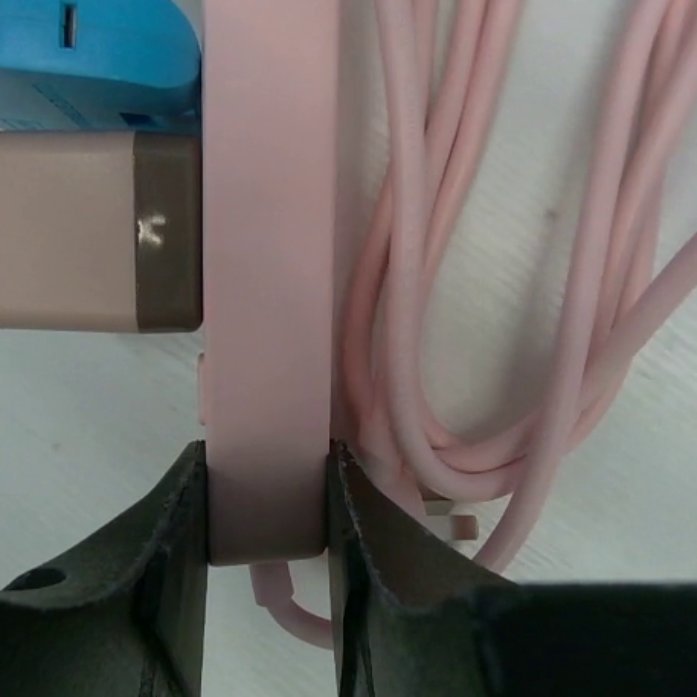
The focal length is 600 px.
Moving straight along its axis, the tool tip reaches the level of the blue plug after 3 centimeters.
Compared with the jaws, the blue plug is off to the left.
